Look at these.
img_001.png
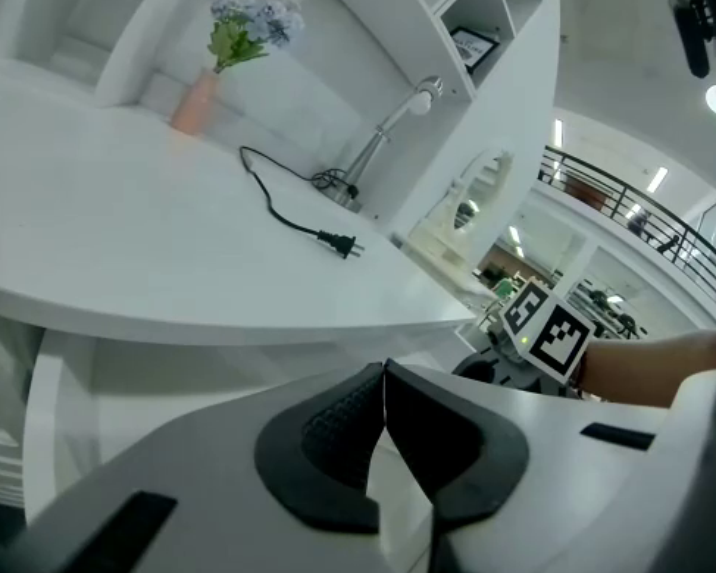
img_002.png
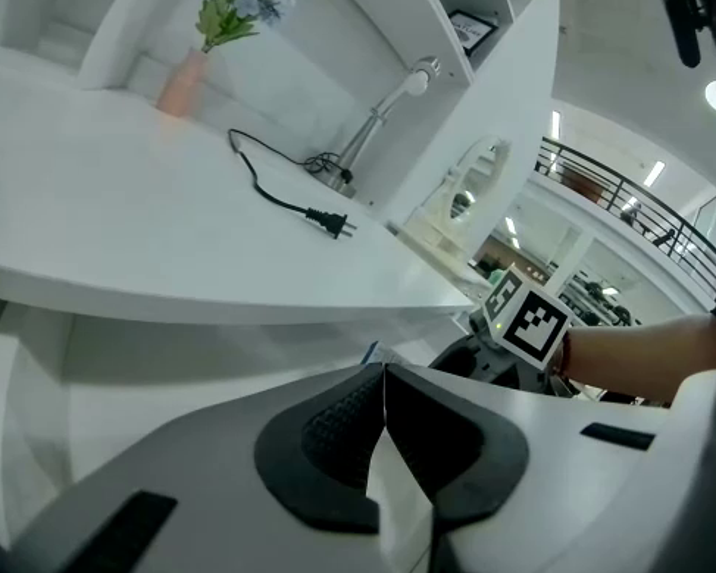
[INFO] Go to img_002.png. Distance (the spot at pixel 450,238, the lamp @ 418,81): 0.974 meters
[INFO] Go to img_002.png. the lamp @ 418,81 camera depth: 0.334 meters
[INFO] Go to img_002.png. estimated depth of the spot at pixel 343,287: 0.169 meters
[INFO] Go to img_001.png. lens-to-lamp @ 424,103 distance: 0.370 meters
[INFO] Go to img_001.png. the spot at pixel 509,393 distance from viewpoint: 0.073 meters
